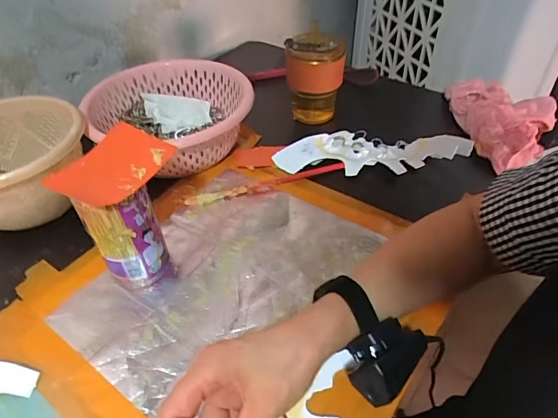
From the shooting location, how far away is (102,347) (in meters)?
0.376

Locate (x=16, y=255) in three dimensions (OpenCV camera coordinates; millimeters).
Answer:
(-345, 61, 536)

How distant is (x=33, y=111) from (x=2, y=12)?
0.410 ft

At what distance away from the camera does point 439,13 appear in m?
0.770

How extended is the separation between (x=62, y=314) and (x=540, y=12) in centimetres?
79.9

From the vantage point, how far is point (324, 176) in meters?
0.542

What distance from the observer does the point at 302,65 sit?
54.9 centimetres

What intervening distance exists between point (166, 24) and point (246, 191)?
14.47 inches

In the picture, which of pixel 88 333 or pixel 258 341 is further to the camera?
pixel 88 333

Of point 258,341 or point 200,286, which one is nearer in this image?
point 258,341

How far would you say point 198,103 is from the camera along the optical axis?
24.36 inches

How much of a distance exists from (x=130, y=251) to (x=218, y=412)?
180 mm

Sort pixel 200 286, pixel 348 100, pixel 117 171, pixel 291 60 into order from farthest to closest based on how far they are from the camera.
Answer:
1. pixel 348 100
2. pixel 291 60
3. pixel 200 286
4. pixel 117 171

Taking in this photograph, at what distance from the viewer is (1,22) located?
0.510 meters

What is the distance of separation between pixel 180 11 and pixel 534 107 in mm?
560

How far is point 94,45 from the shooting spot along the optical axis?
0.595 meters

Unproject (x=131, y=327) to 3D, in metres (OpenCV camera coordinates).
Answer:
(-0.142, 0.114, 0.391)

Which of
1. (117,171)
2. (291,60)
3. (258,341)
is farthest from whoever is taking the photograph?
(291,60)

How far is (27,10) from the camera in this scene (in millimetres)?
523

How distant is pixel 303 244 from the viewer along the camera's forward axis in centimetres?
46.4

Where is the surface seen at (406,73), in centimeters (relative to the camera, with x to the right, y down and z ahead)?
(27.8, -29.7, 89.3)

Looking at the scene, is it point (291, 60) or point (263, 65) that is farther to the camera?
point (263, 65)

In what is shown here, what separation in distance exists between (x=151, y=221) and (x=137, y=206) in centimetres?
3.1
